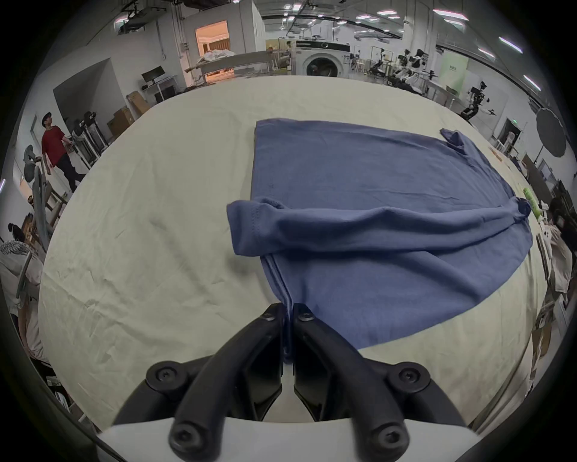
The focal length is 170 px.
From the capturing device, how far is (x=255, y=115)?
0.939ft

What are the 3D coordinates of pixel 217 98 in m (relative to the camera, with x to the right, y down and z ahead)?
(-0.226, -0.418, 0.399)

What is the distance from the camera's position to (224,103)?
1.164 ft

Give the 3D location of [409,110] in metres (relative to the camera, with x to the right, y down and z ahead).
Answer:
(0.392, -0.392, 0.365)

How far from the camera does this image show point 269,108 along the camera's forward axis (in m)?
0.305

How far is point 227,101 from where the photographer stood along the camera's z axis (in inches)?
14.38

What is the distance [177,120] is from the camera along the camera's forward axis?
0.333 meters

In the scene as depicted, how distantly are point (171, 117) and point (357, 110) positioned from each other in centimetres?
52.3

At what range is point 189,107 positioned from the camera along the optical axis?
388 millimetres

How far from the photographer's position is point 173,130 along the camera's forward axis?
0.292 meters

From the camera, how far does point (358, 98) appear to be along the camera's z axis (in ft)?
1.208

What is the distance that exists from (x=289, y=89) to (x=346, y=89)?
19.8 centimetres

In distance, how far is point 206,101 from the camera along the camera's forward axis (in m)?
0.394

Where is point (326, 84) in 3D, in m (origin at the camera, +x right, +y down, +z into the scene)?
(0.140, -0.542, 0.461)
